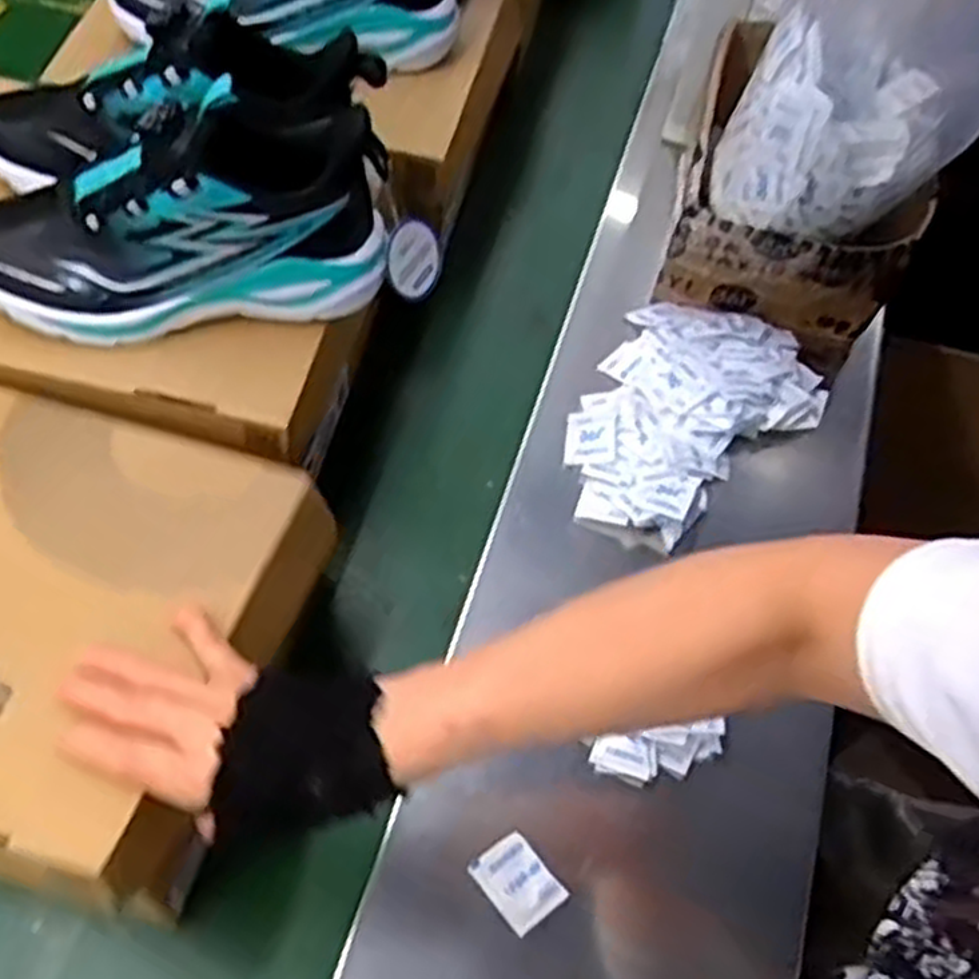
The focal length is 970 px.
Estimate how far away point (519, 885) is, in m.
0.531
